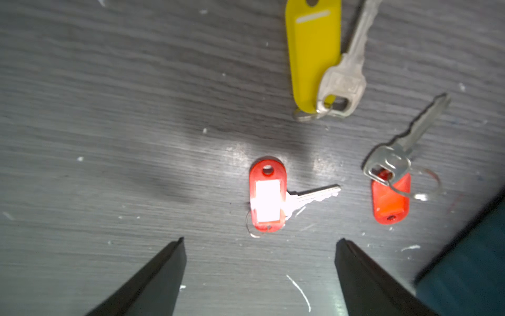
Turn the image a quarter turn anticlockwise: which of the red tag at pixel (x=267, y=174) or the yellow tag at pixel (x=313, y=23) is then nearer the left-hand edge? The yellow tag
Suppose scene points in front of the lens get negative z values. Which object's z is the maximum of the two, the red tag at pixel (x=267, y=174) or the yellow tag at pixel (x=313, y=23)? The yellow tag
